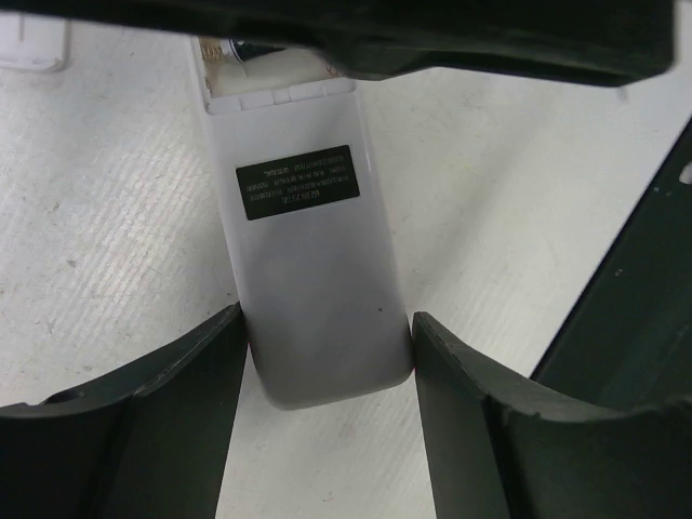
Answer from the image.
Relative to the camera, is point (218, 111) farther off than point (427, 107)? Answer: nope
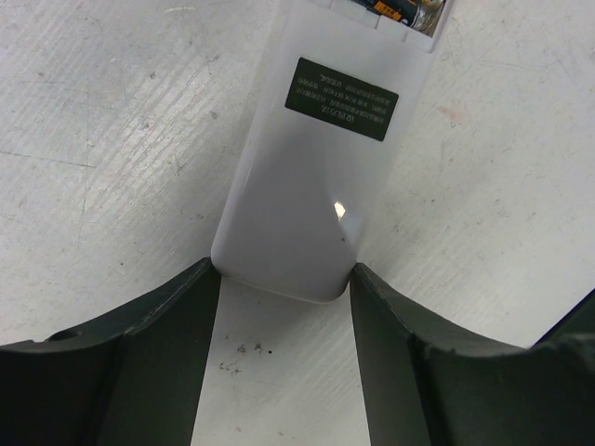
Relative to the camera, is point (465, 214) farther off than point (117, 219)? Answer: yep
